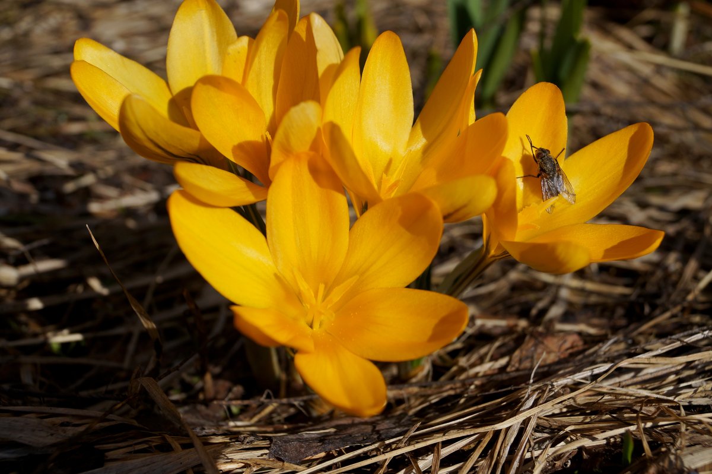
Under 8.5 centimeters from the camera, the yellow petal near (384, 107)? no
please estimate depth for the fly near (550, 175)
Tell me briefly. 14 centimeters, roughly.
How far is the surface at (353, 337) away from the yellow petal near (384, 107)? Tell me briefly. About 4 centimeters, straight-line.
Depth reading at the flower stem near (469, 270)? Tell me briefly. Roughly 14 centimeters.
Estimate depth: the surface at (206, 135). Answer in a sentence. The surface at (206, 135) sits about 13 centimeters away.
